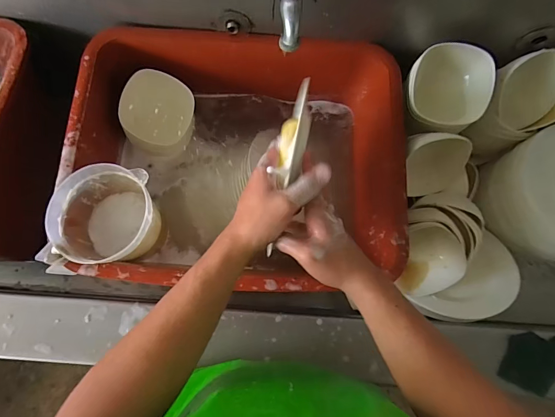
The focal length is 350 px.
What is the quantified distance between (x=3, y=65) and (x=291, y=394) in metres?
0.695

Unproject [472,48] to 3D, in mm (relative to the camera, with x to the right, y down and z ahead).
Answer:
(319, -264, 617)

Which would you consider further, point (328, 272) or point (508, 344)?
point (508, 344)

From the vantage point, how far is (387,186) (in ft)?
1.979

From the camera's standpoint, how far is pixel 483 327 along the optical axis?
2.141 feet

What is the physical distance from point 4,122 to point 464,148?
781 mm

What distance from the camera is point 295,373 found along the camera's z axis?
0.386m

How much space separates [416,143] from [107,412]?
1.945ft

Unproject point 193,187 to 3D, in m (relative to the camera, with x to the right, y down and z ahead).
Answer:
(-0.172, -0.043, 0.702)

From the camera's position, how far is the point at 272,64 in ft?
2.207

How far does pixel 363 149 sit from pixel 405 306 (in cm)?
39.8

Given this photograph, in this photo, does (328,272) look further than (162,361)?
Yes

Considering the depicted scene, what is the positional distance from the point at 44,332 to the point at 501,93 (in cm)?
88.2

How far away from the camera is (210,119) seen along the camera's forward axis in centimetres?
73.2

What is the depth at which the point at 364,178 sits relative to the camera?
0.678 metres

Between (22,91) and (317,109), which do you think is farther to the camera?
(317,109)

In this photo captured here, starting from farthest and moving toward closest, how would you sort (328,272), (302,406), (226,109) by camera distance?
1. (226,109)
2. (328,272)
3. (302,406)

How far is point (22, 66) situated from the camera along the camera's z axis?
22.59 inches

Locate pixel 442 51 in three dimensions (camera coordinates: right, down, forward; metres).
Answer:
(0.276, -0.265, 0.626)

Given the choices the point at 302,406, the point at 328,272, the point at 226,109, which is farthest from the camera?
the point at 226,109

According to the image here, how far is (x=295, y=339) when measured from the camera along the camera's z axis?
0.597m

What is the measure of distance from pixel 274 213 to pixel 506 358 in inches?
19.94

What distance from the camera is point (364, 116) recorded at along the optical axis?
2.325 ft
